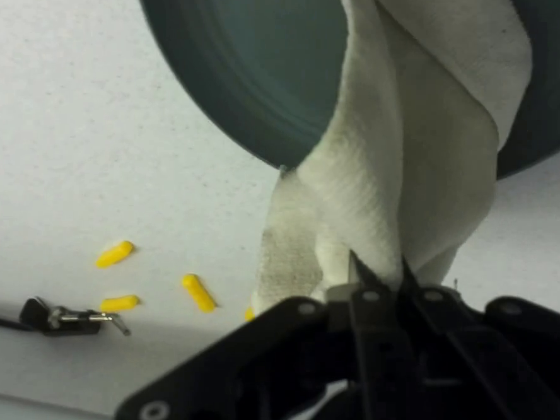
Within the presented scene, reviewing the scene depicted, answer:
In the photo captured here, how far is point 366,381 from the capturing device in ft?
0.28

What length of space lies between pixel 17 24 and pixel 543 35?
0.33 m

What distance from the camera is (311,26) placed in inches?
10.27

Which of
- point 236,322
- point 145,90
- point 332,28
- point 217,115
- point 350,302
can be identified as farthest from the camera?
point 236,322

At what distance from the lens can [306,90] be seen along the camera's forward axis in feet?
0.94

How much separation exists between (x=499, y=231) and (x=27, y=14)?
364 millimetres

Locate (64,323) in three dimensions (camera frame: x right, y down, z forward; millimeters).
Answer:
(-281, 148, 604)

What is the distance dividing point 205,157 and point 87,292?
303 mm

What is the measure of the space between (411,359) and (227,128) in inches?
8.58

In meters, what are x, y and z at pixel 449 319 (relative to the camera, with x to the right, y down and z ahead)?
(0.042, 0.027, 0.114)

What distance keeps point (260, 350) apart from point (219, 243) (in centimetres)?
33.5

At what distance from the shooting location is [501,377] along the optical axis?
87 millimetres

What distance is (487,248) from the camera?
36.0 cm

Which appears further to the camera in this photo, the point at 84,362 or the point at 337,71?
the point at 84,362

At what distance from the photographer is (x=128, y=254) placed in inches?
18.84

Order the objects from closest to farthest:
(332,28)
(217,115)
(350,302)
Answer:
(350,302) < (332,28) < (217,115)

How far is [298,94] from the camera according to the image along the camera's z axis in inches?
11.40

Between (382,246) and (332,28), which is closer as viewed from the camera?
(382,246)

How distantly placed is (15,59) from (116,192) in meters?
0.13

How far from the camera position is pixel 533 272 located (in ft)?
1.21

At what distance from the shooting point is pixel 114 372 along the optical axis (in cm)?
58.3

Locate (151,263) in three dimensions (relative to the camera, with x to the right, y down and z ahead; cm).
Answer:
(-13.5, 5.7, 48.7)
